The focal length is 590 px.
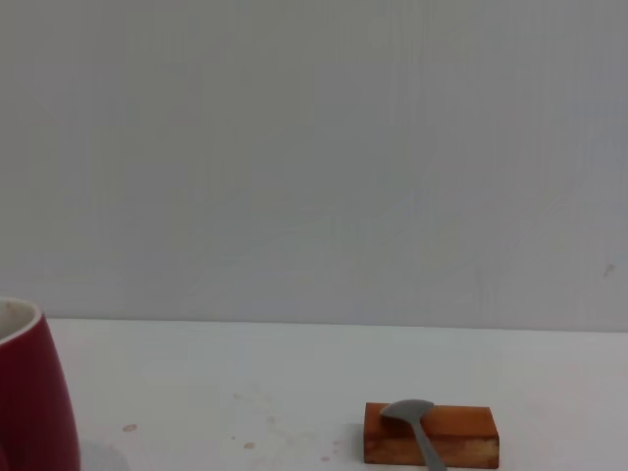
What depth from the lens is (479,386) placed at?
347mm

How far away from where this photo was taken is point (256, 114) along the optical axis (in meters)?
0.403

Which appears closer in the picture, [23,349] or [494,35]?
[23,349]

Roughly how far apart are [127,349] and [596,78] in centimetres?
35.3

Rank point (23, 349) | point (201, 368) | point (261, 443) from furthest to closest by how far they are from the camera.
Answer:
1. point (201, 368)
2. point (261, 443)
3. point (23, 349)

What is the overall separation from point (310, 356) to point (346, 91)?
176mm

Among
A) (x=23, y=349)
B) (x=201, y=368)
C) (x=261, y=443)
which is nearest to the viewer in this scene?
(x=23, y=349)

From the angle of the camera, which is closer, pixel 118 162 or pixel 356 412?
pixel 356 412

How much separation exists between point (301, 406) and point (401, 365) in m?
0.080

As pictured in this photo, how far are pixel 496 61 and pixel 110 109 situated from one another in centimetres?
25.9

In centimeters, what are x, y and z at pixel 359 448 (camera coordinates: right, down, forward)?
(1.9, 10.2, 28.6)

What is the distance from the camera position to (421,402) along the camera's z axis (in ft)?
0.964

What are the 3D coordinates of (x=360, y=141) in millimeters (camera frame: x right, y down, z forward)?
(27, -64, 401)

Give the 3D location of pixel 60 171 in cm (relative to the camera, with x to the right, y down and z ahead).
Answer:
(-18.8, -4.7, 43.2)

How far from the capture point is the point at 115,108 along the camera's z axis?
413 mm

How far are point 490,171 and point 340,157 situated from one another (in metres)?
0.100

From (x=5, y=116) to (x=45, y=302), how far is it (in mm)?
145

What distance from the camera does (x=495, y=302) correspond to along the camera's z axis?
1.398ft

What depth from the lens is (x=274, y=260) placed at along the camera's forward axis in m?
0.436

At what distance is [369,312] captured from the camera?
43.9cm

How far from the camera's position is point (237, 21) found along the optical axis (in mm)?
386

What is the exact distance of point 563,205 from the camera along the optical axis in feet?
1.312
